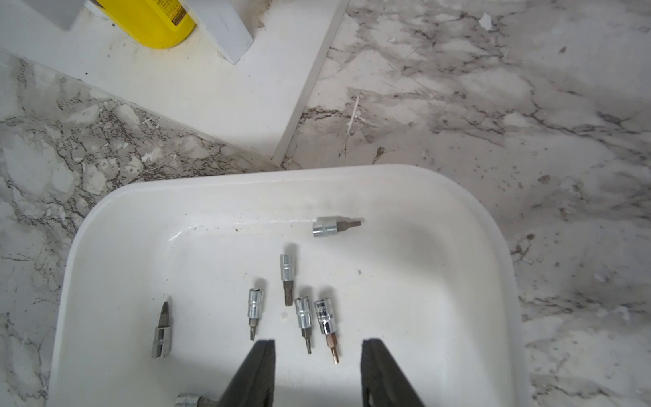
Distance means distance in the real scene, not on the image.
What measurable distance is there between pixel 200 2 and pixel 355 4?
123 millimetres

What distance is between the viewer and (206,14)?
0.173 metres

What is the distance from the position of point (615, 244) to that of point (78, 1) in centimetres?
26.9

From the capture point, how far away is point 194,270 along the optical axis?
208 mm

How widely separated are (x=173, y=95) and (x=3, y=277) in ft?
0.792

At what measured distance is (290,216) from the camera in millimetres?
193

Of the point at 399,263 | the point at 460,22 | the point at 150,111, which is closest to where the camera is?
the point at 399,263

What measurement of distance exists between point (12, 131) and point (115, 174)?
15.2 cm

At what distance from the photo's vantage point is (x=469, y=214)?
126 mm

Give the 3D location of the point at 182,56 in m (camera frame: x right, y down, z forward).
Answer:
(-0.124, -0.118, 0.226)

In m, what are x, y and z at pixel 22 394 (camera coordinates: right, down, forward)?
(-0.268, 0.158, 0.221)

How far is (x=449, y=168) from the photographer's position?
0.625 feet

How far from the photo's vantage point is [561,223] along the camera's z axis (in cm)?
17.4

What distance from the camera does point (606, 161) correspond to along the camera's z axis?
0.176 m

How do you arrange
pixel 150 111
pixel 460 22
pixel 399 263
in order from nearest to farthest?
pixel 399 263
pixel 460 22
pixel 150 111

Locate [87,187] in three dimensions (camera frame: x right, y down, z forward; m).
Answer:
(-0.227, -0.014, 0.243)

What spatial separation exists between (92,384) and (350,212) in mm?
194

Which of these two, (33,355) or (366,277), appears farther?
(33,355)

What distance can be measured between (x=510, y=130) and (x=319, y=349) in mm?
190

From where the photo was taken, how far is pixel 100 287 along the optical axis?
0.169 meters

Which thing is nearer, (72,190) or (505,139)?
(505,139)

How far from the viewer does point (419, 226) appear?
18.7 centimetres
